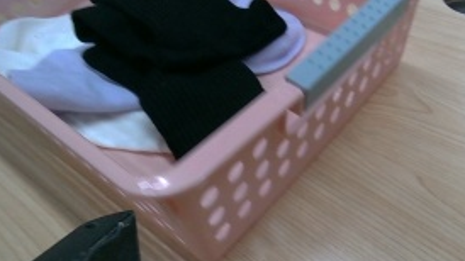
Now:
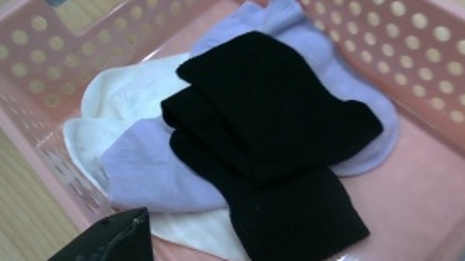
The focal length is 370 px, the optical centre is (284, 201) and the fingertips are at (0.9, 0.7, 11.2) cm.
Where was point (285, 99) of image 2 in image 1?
[192, 6]
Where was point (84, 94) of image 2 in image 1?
out of view
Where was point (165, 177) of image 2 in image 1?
[74, 79]
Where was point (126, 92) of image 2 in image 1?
[44, 35]
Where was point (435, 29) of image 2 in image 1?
out of view
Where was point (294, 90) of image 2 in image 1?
[200, 0]
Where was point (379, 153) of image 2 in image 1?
[287, 52]
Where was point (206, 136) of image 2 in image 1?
[115, 39]
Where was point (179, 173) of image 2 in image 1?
[90, 79]
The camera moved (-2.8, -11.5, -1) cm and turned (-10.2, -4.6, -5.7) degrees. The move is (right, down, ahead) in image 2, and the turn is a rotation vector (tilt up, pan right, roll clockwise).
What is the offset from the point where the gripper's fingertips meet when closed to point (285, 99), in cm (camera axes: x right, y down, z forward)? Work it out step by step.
Match in image 1: (192, 6)
Lens distortion: small
Without the rotation = (192, 6) rotated by (10.2, 4.6, 5.7) degrees = (239, -92)
Parallax in y = -92 - 99 = -191 px
Pixels from centre = -92 - 201 = -293 px
Depth = (focal length * move down - pixels from centre * move ahead) / parallax = (370 * (-11.5) - (-293) * (-1)) / (-191) = (-4255 - 293) / (-191) = -4548 / (-191) = 23.8 cm
Right of the camera = (x - centre x) * depth / focal length = (285 - 284) * 23.8 / 370 = 0.1 cm
Down from the camera = (y - centre y) * depth / focal length = (99 - 201) * 23.8 / 370 = -6.6 cm
From the fingertips = (right, down, depth) - fingertips = (0.1, -6.6, 23.8) - (0.9, 0.7, 11.2) = (-0.8, -7.3, 12.6) cm
Would closing now pinch that exact spot? no
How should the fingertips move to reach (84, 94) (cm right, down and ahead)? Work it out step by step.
Match in image 1: out of view, so can't triangulate
Depth ≈ 28.8 cm
Right of the camera ≈ -15.7 cm
Down from the camera ≈ -8.4 cm
From the fingertips = (right, down, depth) - fingertips = (-15.7, -8.4, 28.8) - (0.9, 0.7, 11.2) = (-16.6, -9.1, 17.6) cm
Would closing now pinch that exact spot? no
